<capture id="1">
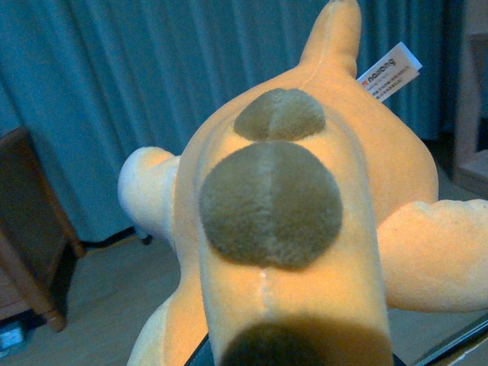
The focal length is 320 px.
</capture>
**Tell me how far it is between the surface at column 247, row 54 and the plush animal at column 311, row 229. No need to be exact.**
108 centimeters.

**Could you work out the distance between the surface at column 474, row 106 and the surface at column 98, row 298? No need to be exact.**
127 centimeters.

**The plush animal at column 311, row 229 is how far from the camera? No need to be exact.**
6 centimeters.

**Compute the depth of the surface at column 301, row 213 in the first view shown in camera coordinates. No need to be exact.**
6 centimeters.

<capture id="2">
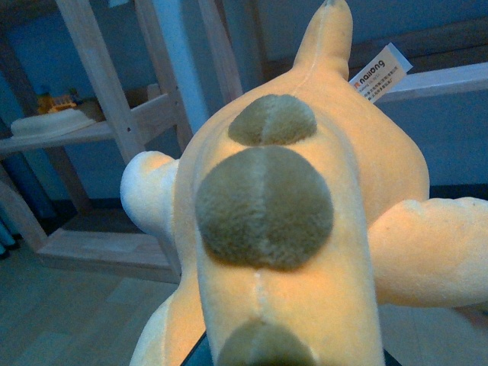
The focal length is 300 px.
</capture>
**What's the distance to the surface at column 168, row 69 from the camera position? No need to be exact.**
77 centimeters.

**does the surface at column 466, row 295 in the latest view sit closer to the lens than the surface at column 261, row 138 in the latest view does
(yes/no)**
No.

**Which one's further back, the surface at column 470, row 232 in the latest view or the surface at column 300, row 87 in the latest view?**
The surface at column 300, row 87 in the latest view.

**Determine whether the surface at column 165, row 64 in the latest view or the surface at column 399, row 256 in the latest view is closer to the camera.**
The surface at column 399, row 256 in the latest view.

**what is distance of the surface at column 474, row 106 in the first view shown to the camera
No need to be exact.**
95 centimeters.

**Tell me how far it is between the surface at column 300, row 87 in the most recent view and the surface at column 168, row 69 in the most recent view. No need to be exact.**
71 centimeters.

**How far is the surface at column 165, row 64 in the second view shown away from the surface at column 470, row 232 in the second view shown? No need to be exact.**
79 centimeters.

